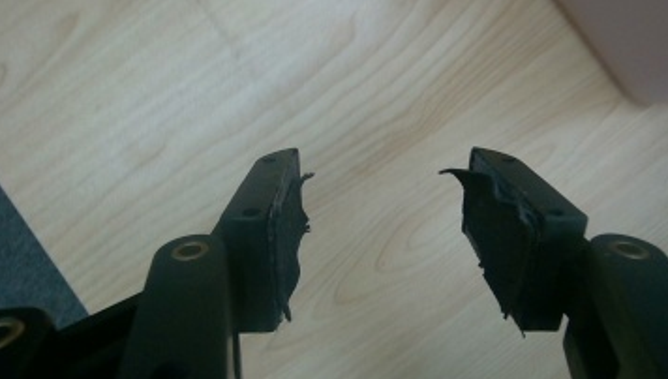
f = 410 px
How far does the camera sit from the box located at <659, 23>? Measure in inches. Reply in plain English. The box located at <659, 23> sits 7.1 inches from the camera.
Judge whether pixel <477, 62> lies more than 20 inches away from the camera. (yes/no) no
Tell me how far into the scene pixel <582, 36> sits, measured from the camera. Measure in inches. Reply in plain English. Pixel <582, 36> lies at roughly 9.1 inches from the camera.
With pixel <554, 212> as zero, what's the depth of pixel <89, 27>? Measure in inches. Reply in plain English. Compared with pixel <554, 212>, pixel <89, 27> is farther from the lens by 6.4 inches.
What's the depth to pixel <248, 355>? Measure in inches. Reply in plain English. Pixel <248, 355> lies at roughly 8.9 inches from the camera.
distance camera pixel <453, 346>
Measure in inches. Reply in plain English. The camera is separated from pixel <453, 346> by 8.9 inches.
